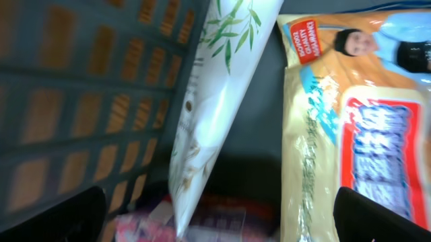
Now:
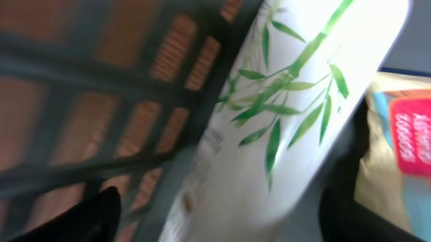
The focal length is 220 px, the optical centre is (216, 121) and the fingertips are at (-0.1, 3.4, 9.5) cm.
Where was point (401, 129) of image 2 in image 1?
[297, 40]
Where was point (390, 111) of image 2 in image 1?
[290, 32]
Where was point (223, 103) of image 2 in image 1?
[202, 42]
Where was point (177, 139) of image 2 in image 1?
[176, 78]
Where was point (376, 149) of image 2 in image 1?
[289, 56]
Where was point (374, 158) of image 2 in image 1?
[289, 62]
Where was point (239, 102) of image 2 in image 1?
[209, 37]
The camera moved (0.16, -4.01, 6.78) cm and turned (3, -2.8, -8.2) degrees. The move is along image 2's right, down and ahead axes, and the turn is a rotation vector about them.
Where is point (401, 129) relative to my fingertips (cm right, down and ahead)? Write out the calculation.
Same point in image 1: (297, 40)
Lens distortion: small
Corrected for the turn = (297, 40) rotated by (-3, 2.8, 8.2) degrees = (318, 64)
Shift in x = 318 - 401 = -83 px
Pixels from centre = 318 - 216 = 102 px
Depth = (focal length × move right - pixels from centre × move ahead) / shift = (220 × 0.16 - 102 × 6.78) / (-83) = (35.2 - 691.56) / (-83) = -656.36 / (-83) = 7.9 cm
Right of the camera = (x - centre x) × depth / focal length = (401 - 216) × 7.9 / 220 = 6.6 cm
Down from the camera = (y - centre y) × depth / focal length = (129 - 121) × 7.9 / 220 = 0.3 cm
Offset = (right, down, depth) - fingertips = (6.6, 0.3, 7.9) - (-0.1, 3.4, 9.5) = (6.7, -3.1, -1.6) cm
Between the fingers? no
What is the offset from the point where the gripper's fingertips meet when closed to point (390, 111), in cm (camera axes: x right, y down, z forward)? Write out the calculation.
Same point in image 1: (290, 32)
Lens distortion: small
Corrected for the turn = (290, 32) rotated by (-3, 2.8, 8.2) degrees = (312, 56)
Shift in x = 312 - 390 = -78 px
Pixels from centre = 312 - 216 = 96 px
Depth = (focal length × move right - pixels from centre × move ahead) / shift = (220 × 0.16 - 96 × 6.78) / (-78) = (35.2 - 650.88) / (-78) = -615.68 / (-78) = 7.9 cm
Right of the camera = (x - centre x) × depth / focal length = (390 - 216) × 7.9 / 220 = 6.2 cm
Down from the camera = (y - centre y) × depth / focal length = (111 - 121) × 7.9 / 220 = -0.4 cm
Offset = (right, down, depth) - fingertips = (6.2, -0.4, 7.9) - (-0.1, 3.4, 9.5) = (6.3, -3.8, -1.6) cm
Between the fingers? no
